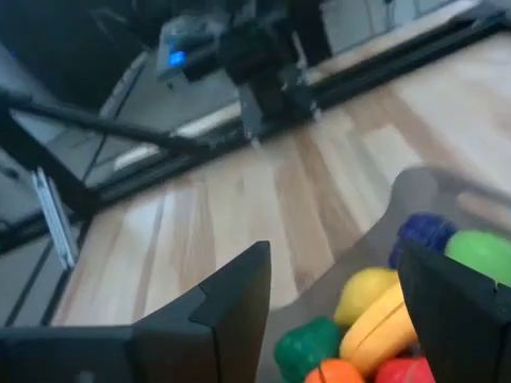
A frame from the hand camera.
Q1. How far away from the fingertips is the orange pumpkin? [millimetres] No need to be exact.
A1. 134 mm

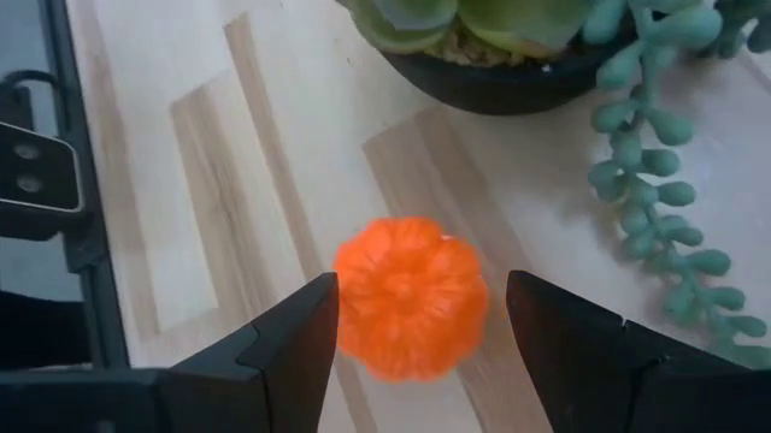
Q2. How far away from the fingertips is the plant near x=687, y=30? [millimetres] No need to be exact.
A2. 82 mm

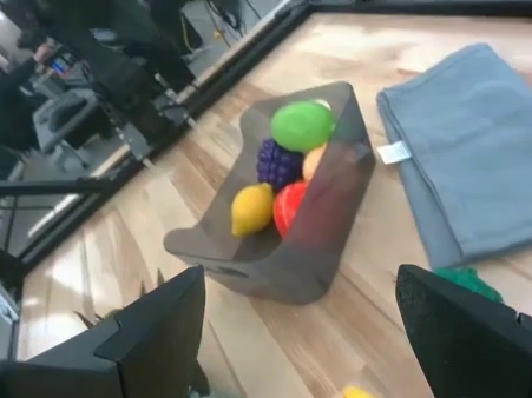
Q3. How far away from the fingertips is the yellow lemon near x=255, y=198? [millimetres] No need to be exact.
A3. 277 mm

